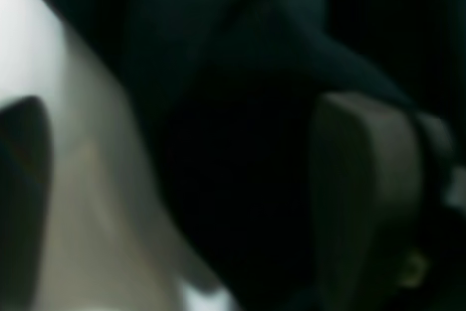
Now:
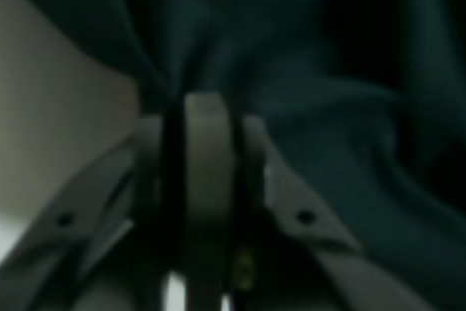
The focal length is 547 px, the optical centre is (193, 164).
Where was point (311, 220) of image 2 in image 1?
on the gripper
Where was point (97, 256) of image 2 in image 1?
on the gripper
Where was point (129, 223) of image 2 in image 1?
on the gripper
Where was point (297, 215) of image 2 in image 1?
on the gripper
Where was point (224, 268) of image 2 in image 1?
on the gripper
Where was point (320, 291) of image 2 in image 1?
on the gripper
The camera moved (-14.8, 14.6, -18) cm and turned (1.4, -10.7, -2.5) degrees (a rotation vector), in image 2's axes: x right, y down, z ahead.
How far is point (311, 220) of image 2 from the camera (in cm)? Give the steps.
In image 1: it moves with the camera, so can't triangulate
Depth by eye ~ 8.8 cm
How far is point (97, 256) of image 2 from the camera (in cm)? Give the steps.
In image 1: it moves with the camera, so can't triangulate
Depth by eye ~ 8.1 cm
